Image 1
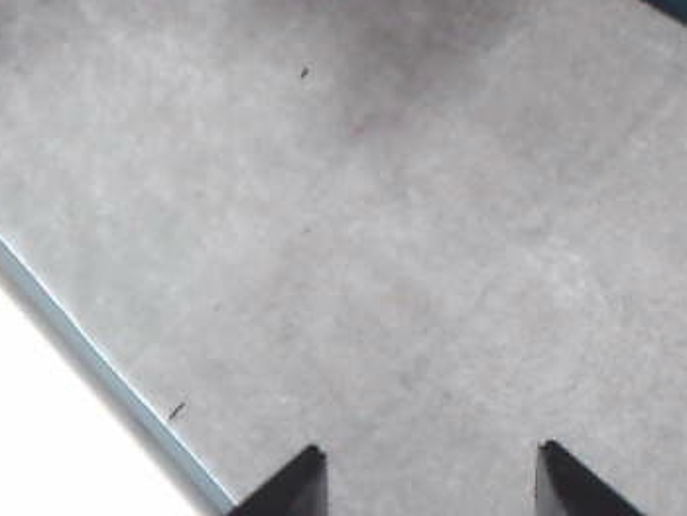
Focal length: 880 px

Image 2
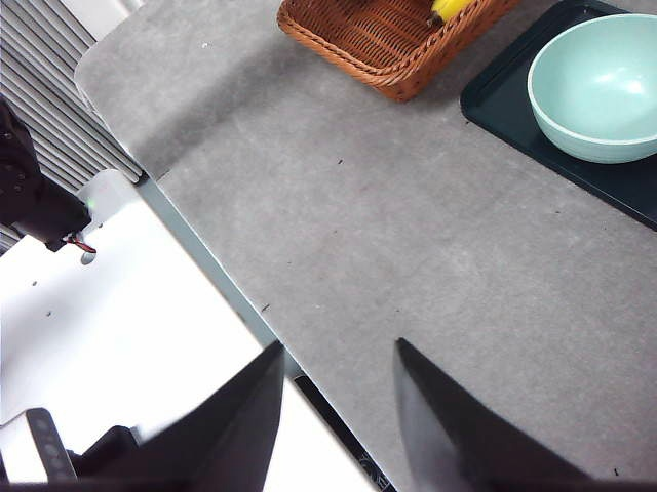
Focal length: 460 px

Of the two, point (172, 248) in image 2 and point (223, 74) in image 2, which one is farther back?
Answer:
Farther: point (223, 74) in image 2
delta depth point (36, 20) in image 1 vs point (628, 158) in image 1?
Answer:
Close to 159 mm.
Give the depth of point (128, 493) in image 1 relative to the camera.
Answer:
It's 370 mm away.
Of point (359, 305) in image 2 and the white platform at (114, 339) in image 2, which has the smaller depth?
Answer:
Point (359, 305) in image 2 is closer.
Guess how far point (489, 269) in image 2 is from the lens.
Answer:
About 353 mm.
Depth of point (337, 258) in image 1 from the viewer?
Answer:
Depth: 365 mm.
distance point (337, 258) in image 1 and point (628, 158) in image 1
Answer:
Estimated: 122 mm.
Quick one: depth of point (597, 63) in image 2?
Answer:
375 mm from the camera.
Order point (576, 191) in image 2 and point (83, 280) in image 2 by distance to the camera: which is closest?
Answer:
Pretty sure it's point (576, 191) in image 2.
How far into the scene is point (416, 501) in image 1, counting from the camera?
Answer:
319 mm, roughly.
